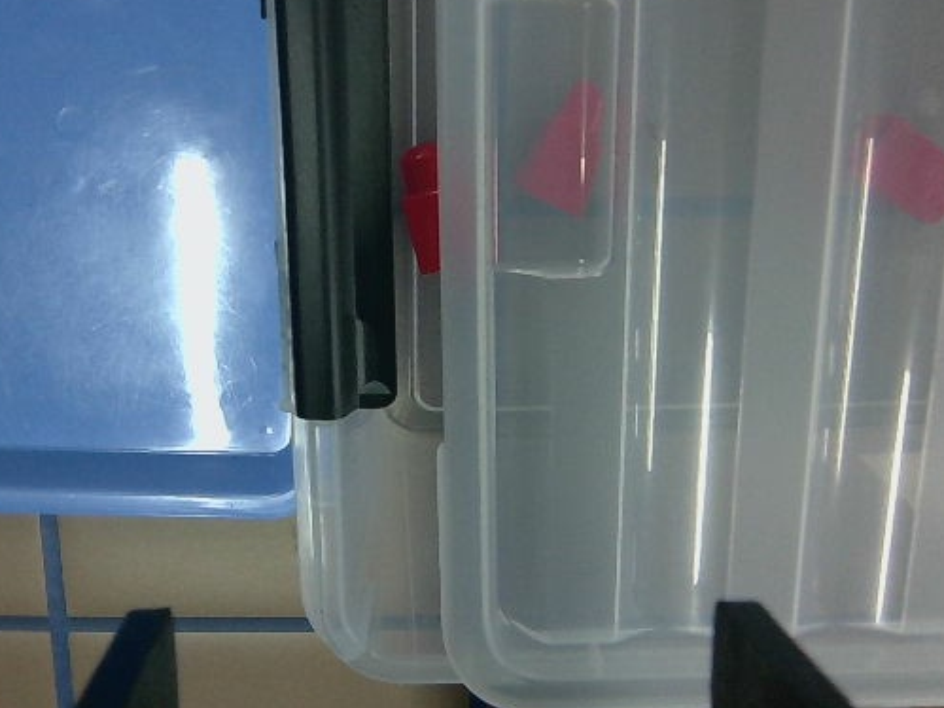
sideways offset the blue tray seen at (17, 78) vs gripper
=> left by 18 cm
Vertical misalignment, gripper frame, to the blue tray seen at (17, 78): how much and which way?
=> up by 14 cm
Would moving the gripper 20 cm in its pointing direction leave it still before the blue tray seen at (17, 78)? True or false?
=> true
